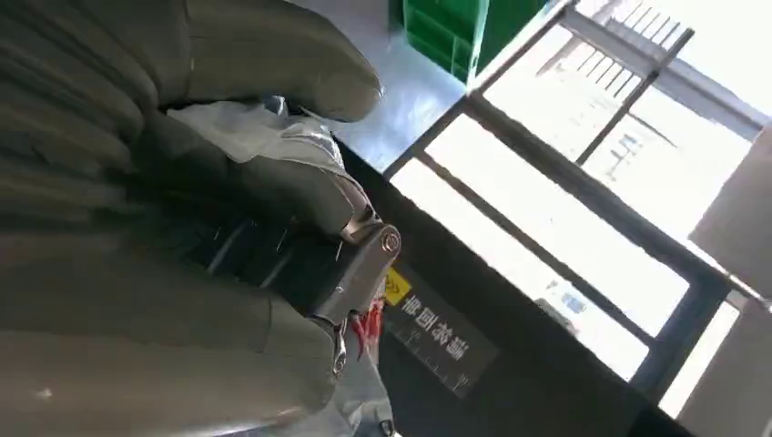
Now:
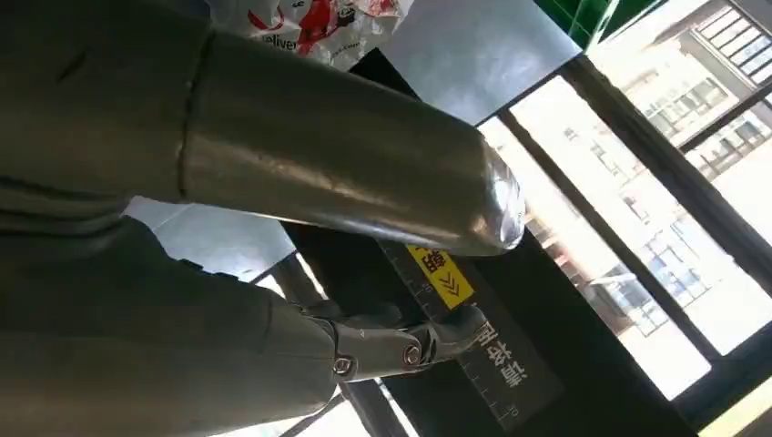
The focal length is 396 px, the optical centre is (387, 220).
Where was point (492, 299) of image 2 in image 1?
[427, 290]
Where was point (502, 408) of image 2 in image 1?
[453, 379]
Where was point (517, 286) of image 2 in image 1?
[445, 275]
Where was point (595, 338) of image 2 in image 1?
[515, 303]
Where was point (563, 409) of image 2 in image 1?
[502, 367]
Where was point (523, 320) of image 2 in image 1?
[456, 302]
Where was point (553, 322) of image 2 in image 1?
[479, 298]
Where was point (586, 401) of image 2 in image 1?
[519, 356]
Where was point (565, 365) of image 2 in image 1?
[496, 331]
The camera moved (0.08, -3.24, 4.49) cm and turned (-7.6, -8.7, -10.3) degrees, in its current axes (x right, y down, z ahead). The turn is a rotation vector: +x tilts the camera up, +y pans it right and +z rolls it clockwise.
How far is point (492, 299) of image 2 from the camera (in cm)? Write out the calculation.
Same point in image 1: (427, 290)
Lens distortion: small
Without the rotation = (427, 290) rotated by (7.6, 8.7, 10.3) degrees = (479, 250)
Parallax in y = 250 - 299 = -49 px
Pixels from centre = 250 - 220 = 30 px
Depth = (focal length · move down - pixels from centre · move ahead) / parallax = (396 · (-3.24) - 30 · 4.49) / (-49) = (-1283.04 - 134.7) / (-49) = -1417.74 / (-49) = 28.9 cm
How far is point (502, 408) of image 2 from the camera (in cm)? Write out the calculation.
Same point in image 1: (453, 379)
Lens distortion: small
Without the rotation = (453, 379) rotated by (7.6, 8.7, 10.3) degrees = (487, 339)
Parallax in y = 339 - 408 = -69 px
Pixels from centre = 339 - 220 = 119 px
Depth = (focal length · move down - pixels from centre · move ahead) / parallax = (396 · (-3.24) - 119 · 4.49) / (-69) = (-1283.04 - 534.31) / (-69) = -1817.35 / (-69) = 26.3 cm
